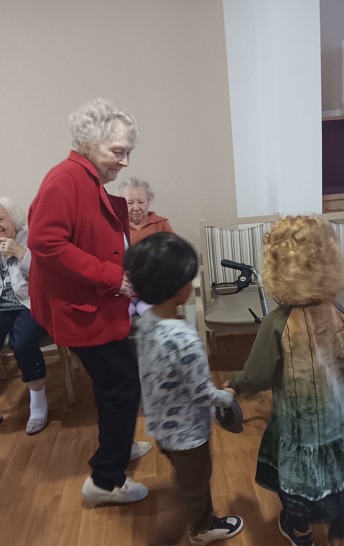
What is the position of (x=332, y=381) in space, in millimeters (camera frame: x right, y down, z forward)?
(419, 284, 1041)

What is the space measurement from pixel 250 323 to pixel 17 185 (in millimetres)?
1792

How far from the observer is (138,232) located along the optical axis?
248cm

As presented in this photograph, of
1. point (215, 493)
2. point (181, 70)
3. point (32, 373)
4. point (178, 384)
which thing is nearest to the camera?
point (178, 384)

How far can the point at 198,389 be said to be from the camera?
102 centimetres

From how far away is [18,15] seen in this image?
2.48m

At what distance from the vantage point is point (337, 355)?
104 cm

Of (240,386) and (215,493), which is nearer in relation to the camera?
(240,386)

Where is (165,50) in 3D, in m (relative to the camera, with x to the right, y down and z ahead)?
(-0.04, -1.45, 2.59)

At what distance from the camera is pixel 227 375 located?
2.41m

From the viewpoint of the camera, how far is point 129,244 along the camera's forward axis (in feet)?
4.75

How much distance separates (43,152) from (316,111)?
174 centimetres

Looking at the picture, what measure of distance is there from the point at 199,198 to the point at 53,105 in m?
1.15

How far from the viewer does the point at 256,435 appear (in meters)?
1.89

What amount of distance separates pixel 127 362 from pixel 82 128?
2.67ft

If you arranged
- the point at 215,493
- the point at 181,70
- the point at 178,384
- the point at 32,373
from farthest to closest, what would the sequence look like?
the point at 181,70
the point at 32,373
the point at 215,493
the point at 178,384

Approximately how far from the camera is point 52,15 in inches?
98.0

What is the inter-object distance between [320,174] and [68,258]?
1.78 meters

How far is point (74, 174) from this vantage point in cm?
123

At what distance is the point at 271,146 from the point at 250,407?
158cm

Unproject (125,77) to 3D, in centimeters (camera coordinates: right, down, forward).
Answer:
(-31, -128, 260)

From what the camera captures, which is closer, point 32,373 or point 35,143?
point 32,373

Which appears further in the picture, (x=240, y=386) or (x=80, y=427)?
(x=80, y=427)
